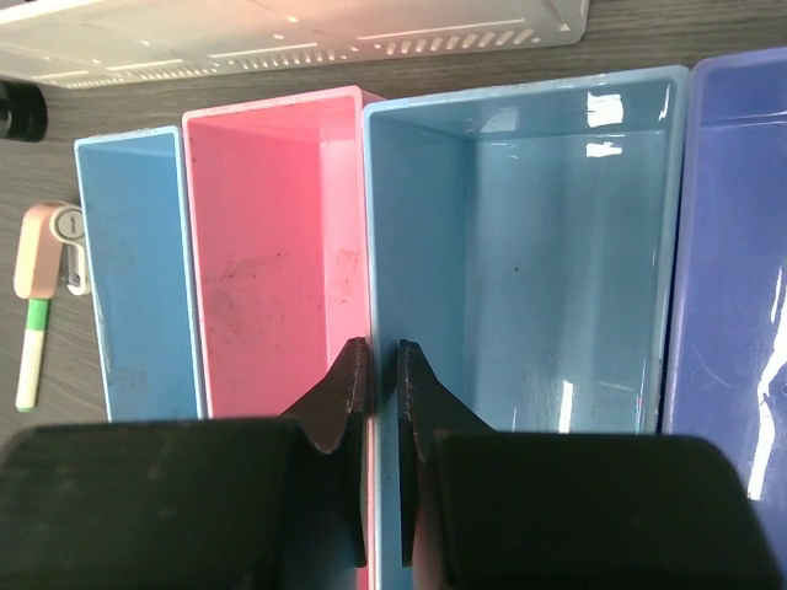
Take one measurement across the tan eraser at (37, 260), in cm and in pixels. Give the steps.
True span ≈ 6.2 cm
Endpoints: (33, 298), (45, 204)
Span in the image = √((45 − 33)² + (298 − 204)²) = 95 px
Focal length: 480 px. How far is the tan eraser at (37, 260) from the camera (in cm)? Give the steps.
Distance from the camera = focal length × true span / span in the image = 480 × 6.2 / 95 = 31.3 cm
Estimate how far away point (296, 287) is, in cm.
20.6
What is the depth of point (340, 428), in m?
0.08
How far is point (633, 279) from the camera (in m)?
0.16
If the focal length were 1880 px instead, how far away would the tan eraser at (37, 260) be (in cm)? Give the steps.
Distance from the camera = focal length × true span / span in the image = 1880 × 6.2 / 95 = 122.7 cm
